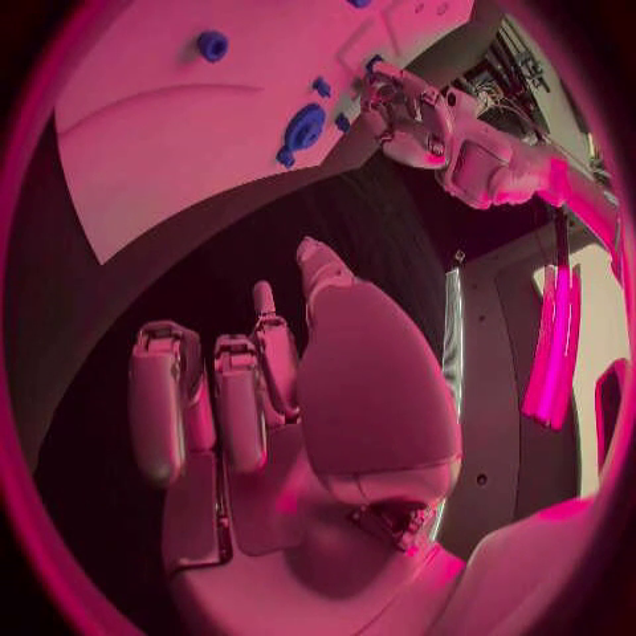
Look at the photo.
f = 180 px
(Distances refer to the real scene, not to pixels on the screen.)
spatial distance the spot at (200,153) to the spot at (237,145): 0.04 m.
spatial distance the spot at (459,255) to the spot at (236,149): 2.86 m.
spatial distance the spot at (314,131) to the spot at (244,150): 0.09 m.
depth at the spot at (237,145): 0.14 m.
